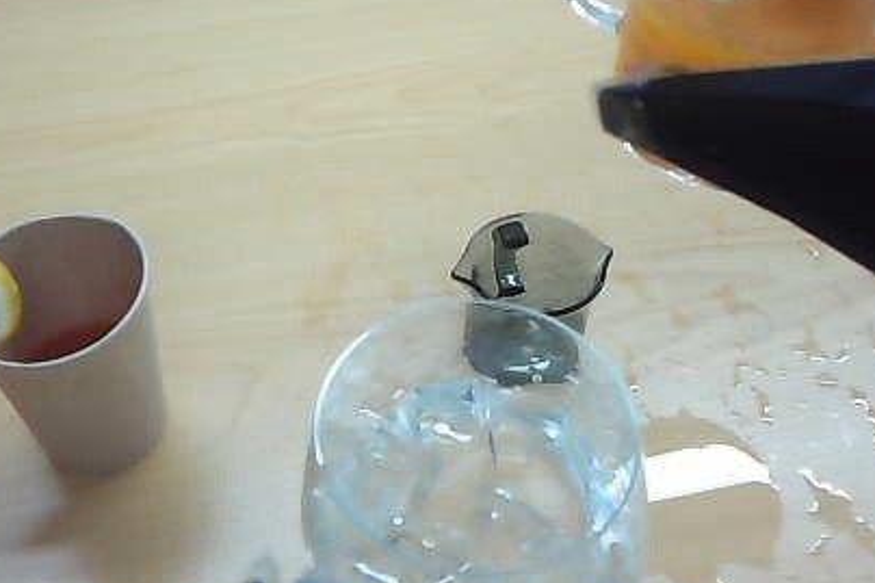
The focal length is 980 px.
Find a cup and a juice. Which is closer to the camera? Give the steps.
Cup: pixel (76, 369), depth ≈ 35.1 cm
Juice: pixel (802, 20), depth ≈ 17.6 cm
Depths: 17.6 < 35.1
Answer: juice
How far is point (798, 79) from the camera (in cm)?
17.0
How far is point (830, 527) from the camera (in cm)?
39.0
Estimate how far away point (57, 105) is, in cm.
60.0
